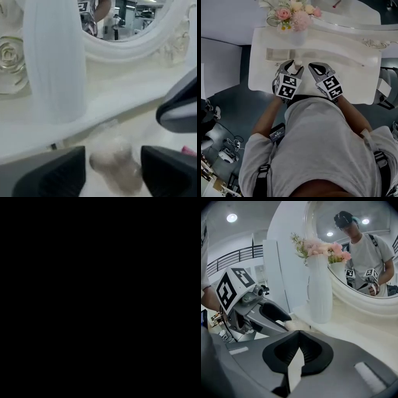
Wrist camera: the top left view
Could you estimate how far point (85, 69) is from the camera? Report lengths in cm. Around 18.5 centimetres
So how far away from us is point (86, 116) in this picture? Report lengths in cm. Around 21.6 centimetres
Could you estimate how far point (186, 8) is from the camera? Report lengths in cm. Around 28.8 centimetres
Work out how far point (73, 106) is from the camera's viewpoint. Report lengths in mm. Around 190 millimetres
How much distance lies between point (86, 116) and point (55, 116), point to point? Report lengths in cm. Around 5.4 centimetres
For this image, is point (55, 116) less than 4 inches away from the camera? Nope
